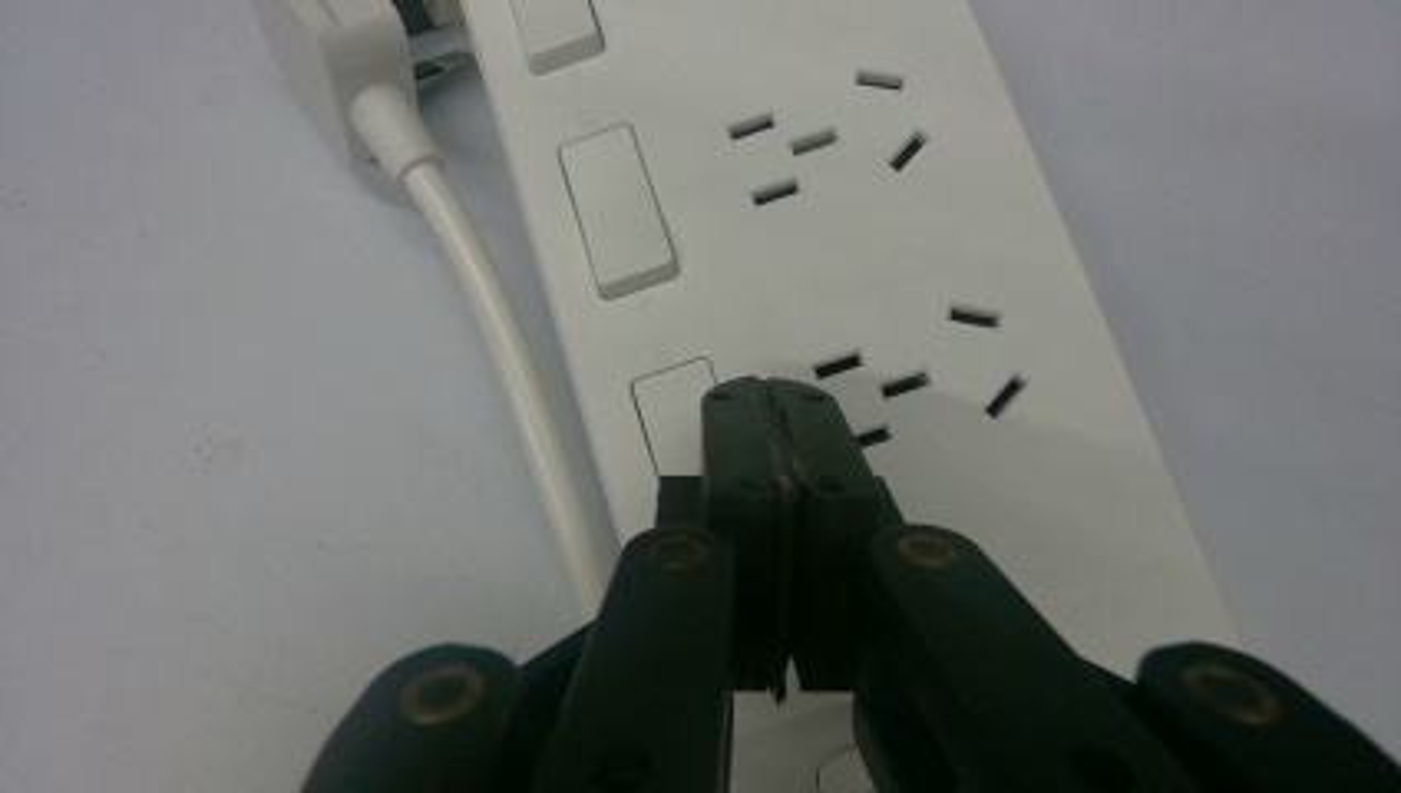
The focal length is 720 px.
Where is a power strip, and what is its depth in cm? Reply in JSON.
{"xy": [794, 219], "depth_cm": 11.9}
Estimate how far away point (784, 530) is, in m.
0.075
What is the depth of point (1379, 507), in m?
0.128
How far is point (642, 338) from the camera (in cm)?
11.9
